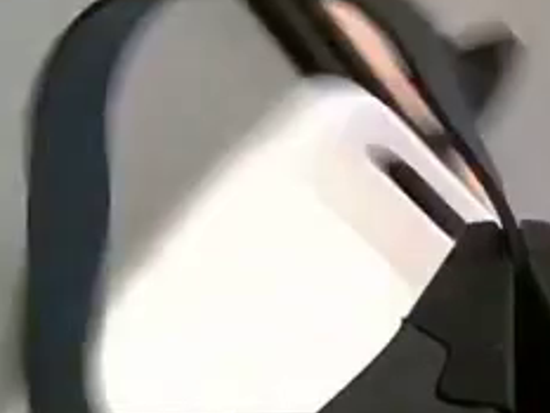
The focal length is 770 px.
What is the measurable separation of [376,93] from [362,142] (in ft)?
0.225

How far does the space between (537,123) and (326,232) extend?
1.324m

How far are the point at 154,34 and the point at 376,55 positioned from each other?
99 millimetres

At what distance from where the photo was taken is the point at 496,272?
0.280ft

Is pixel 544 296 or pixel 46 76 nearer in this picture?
pixel 544 296

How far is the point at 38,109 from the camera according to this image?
300 millimetres

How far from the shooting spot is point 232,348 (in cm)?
31.7

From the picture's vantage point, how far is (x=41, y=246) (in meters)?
0.296

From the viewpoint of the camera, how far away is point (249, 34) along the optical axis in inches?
13.32

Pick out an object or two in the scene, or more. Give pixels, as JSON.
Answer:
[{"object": "black rubber band", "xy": [97, 149]}]

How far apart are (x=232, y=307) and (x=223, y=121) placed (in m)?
0.076

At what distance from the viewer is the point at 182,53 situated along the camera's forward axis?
1.068 feet

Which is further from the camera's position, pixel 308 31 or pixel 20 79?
pixel 308 31

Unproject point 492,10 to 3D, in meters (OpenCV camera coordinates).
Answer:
(0.448, -0.406, 1.521)

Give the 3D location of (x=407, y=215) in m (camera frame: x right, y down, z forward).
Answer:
(0.054, 0.004, 0.313)

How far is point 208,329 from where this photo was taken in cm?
31.4

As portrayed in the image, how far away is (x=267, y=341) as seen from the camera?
32.3cm

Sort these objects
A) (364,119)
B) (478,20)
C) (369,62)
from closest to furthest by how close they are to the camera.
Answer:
1. (364,119)
2. (369,62)
3. (478,20)
